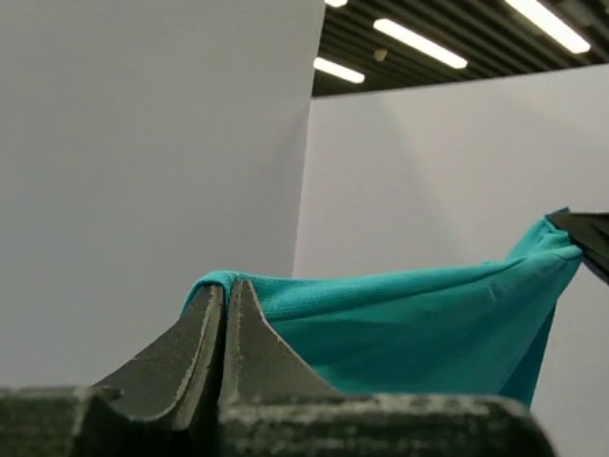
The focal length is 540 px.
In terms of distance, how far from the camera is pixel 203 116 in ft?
3.511

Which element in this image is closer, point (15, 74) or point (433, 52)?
point (15, 74)

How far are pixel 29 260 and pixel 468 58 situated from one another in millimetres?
4099

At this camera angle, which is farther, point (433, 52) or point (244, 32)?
point (433, 52)

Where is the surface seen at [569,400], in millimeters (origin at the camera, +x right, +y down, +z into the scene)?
(424, 276, 904)

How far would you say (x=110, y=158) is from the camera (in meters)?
0.938

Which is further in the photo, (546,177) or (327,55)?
(327,55)

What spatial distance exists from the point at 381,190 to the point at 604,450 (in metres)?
0.603

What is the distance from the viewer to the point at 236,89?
1122 millimetres

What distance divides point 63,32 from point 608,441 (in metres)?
1.078

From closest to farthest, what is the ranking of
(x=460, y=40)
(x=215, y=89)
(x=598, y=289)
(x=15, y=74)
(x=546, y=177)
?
(x=15, y=74), (x=598, y=289), (x=546, y=177), (x=215, y=89), (x=460, y=40)

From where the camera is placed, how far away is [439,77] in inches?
183.05

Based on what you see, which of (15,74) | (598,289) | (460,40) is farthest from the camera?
(460,40)

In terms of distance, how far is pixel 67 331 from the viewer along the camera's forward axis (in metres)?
0.930

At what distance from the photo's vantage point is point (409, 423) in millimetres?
33

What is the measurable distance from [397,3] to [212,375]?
389.0cm

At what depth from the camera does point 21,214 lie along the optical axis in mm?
842

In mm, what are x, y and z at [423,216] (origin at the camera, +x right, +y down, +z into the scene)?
(239, -23, 1120)

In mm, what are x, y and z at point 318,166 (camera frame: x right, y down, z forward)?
(30, -147, 1287)

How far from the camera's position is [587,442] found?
2.904 ft

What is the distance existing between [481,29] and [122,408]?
14.052 ft

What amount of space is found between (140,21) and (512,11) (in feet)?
11.526

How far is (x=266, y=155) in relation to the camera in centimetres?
120.7
